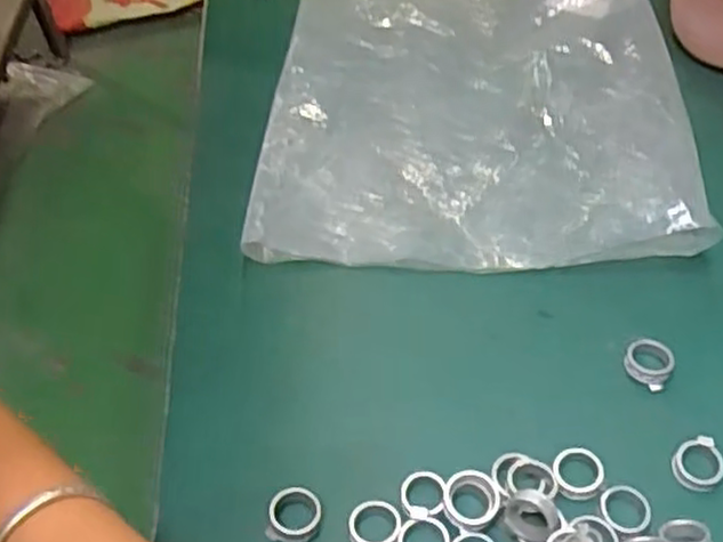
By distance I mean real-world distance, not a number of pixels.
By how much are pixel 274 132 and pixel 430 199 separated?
0.124m

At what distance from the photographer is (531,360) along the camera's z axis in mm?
467

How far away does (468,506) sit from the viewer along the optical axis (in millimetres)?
406

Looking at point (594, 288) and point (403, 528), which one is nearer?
point (403, 528)

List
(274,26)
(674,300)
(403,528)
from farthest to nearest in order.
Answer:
(274,26) > (674,300) > (403,528)

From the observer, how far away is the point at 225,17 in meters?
0.717

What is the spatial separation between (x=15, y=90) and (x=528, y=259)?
1688mm

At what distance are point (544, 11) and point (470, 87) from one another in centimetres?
9.6

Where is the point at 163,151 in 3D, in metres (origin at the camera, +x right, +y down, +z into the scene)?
(-0.446, -0.272, 1.843)

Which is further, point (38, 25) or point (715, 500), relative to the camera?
point (38, 25)

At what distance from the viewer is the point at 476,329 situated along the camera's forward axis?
48.0cm

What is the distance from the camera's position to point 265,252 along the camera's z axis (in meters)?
0.510

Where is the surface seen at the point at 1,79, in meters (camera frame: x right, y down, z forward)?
(-0.825, -0.442, 1.890)

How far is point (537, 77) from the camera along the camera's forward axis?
1.903 ft

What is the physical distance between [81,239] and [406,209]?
1373mm

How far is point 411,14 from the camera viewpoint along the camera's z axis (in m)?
0.665

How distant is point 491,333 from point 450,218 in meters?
0.091

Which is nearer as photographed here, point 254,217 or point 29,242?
point 254,217

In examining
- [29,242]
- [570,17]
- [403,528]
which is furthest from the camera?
[29,242]

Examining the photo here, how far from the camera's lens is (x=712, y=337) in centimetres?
46.3

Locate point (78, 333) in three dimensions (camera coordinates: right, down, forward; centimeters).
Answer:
(-56.5, 12.6, 163.8)

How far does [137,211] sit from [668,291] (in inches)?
58.53

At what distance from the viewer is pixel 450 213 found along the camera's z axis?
534 mm
